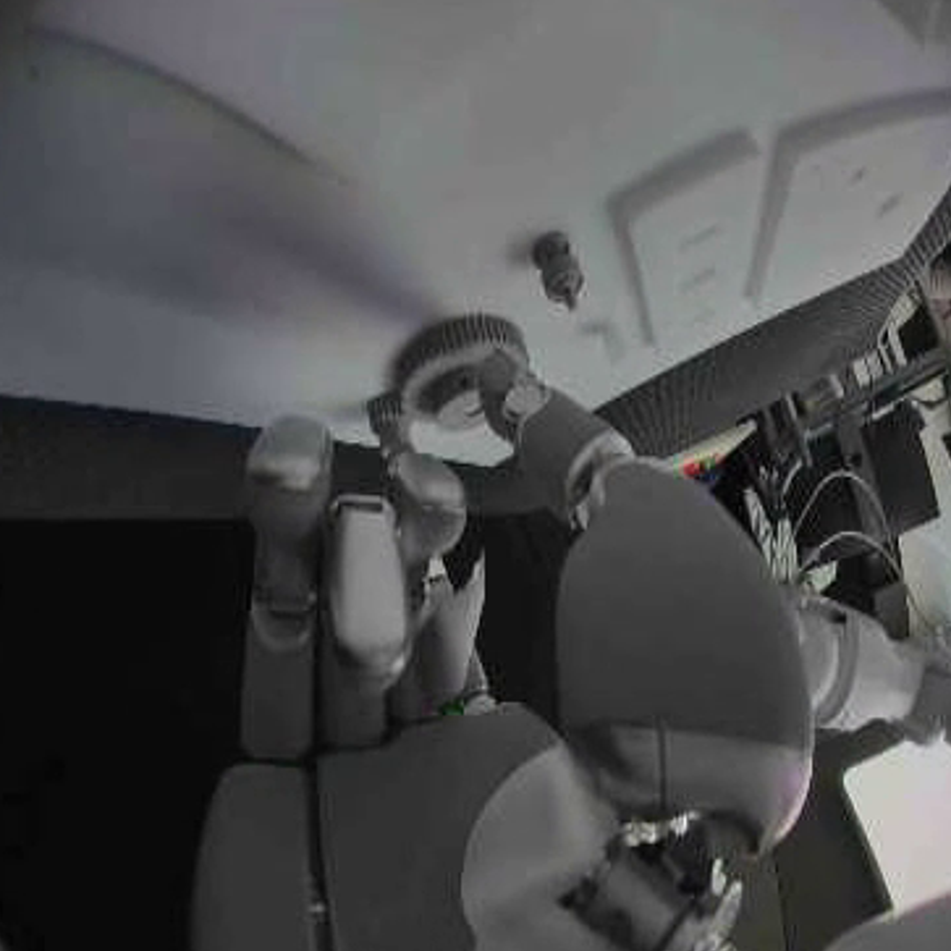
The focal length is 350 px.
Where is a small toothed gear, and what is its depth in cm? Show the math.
Position in the image: (438, 373)
Edges: (416, 418), (495, 317)
Size in pixels = √((495 - 416)² + (418 - 317)²) = 128 px
Physical size ≈ 5.0 cm
Depth = focal length · physical size / size in pixels = 350 · 5.0 / 128 = 13.7 cm
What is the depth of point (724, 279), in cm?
13.6
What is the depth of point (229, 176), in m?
0.052
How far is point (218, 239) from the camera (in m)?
0.063
